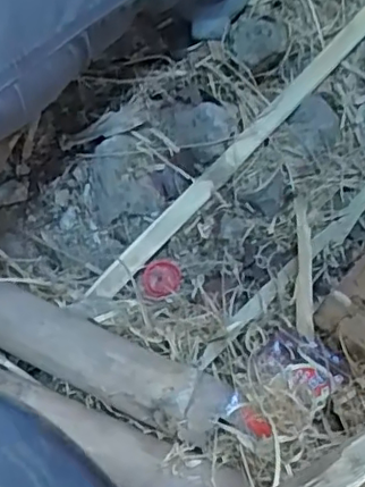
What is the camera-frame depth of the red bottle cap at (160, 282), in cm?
57.9
